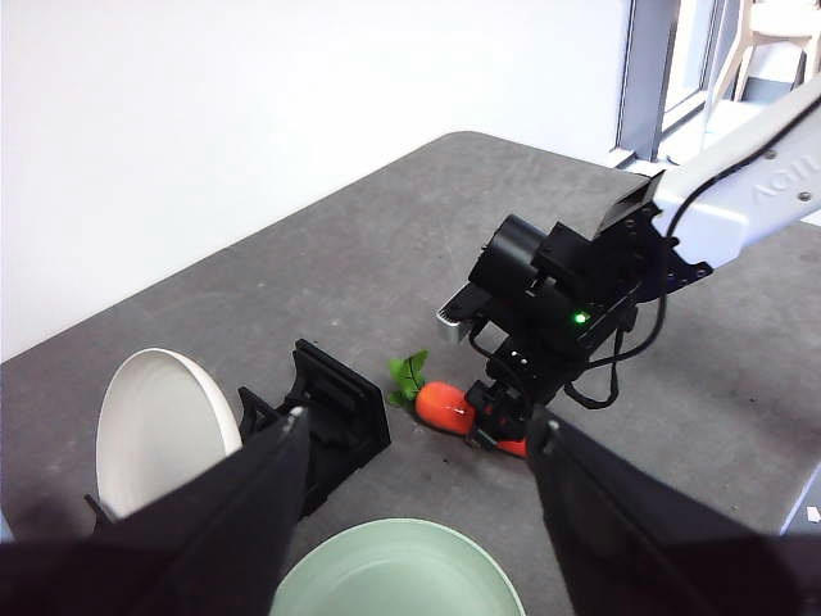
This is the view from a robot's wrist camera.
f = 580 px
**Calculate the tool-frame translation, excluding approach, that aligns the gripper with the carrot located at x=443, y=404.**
Right by 2.3 cm and down by 21.1 cm.

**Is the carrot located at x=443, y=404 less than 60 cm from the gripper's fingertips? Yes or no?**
Yes.

